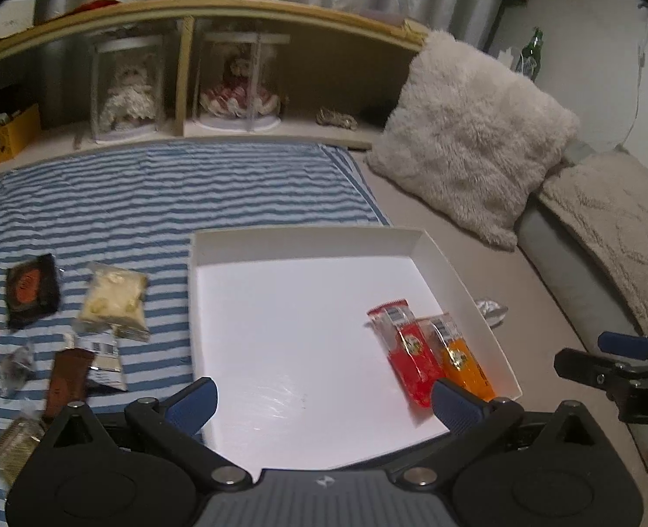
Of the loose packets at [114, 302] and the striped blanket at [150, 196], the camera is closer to the loose packets.
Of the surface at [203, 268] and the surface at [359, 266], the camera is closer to the surface at [203, 268].
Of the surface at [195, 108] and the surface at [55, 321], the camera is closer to the surface at [55, 321].
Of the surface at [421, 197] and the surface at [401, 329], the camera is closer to the surface at [401, 329].
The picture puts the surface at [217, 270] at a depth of 38.0 cm.
